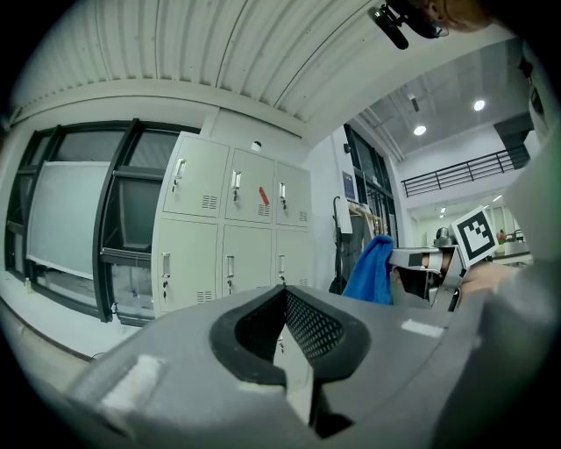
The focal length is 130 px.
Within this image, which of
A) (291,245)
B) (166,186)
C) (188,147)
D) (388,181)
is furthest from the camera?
(388,181)

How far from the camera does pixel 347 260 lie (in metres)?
1.470

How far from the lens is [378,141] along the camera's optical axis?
13.932 ft

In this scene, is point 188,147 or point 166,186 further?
point 188,147

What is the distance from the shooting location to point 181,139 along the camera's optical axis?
51.4 cm

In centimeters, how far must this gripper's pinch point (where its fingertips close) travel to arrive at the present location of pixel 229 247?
55.4

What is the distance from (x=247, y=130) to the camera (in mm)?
1263

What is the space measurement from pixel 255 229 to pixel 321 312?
636mm

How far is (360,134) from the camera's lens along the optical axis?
4.067 m

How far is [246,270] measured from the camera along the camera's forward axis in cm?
62.4

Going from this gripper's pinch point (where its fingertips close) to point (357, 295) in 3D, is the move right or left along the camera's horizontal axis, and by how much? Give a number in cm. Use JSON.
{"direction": "right", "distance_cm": 11.5}

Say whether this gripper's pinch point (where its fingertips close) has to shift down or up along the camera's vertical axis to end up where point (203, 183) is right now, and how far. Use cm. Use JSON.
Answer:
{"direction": "up", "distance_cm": 24.0}

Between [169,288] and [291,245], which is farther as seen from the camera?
[291,245]

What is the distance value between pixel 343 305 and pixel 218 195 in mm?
656

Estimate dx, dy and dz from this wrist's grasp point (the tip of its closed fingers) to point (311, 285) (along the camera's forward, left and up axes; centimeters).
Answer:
(72.5, -18.9, -37.1)

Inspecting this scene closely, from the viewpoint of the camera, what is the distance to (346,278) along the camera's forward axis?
1.392 m

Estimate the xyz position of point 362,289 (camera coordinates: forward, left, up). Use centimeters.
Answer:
(18.3, -13.0, -11.0)

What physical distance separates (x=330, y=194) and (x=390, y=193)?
16.732ft

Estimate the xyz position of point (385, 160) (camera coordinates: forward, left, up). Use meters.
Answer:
(5.094, -4.961, 3.035)

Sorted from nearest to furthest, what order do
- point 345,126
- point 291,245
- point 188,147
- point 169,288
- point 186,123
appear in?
point 169,288
point 188,147
point 291,245
point 186,123
point 345,126

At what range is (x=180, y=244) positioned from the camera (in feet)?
1.568

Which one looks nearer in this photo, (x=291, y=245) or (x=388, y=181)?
(x=291, y=245)

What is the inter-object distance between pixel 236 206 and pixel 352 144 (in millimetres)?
4387

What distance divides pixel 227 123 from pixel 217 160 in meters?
0.937

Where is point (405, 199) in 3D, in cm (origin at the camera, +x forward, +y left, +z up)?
(495.4, -589.6, 111.8)

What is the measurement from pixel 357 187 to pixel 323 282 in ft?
8.994

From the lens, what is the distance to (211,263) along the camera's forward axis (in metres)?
0.540
